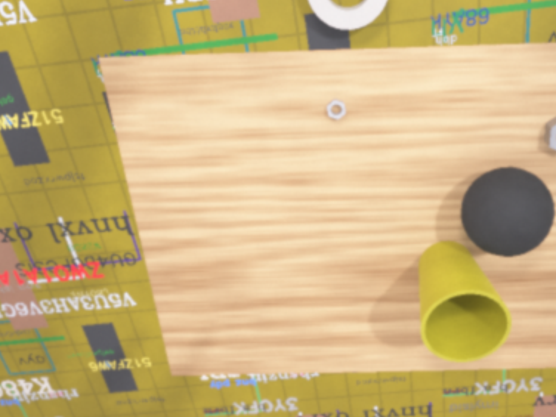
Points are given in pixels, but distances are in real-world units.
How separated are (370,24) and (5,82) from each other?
0.275m

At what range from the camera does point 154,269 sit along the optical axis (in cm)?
50.4

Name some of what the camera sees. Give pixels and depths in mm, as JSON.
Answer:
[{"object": "ball", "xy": [507, 212], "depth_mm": 376}, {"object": "cup", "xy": [460, 315], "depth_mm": 443}, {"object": "nut", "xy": [336, 114], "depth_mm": 421}]

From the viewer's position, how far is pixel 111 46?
42.2 cm

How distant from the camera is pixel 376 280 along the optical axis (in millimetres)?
487

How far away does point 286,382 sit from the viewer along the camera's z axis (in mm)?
550

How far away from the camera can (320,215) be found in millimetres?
464

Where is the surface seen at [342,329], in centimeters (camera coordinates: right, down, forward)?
(6.1, 11.4, 51.4)

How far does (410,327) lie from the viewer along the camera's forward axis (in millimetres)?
506

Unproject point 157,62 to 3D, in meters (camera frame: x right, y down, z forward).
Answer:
(-0.087, -0.106, 0.423)

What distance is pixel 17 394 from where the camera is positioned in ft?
1.927

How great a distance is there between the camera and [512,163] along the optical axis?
427mm
